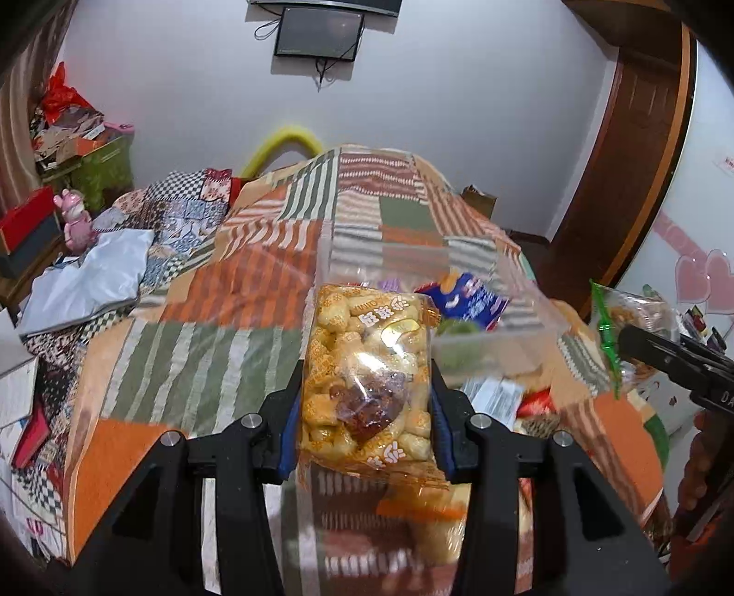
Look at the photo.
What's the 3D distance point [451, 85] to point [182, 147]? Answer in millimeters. 1546 mm
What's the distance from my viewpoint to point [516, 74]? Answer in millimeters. 1161 mm
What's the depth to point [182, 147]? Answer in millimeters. 1171 mm
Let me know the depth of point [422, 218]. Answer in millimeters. 540 mm
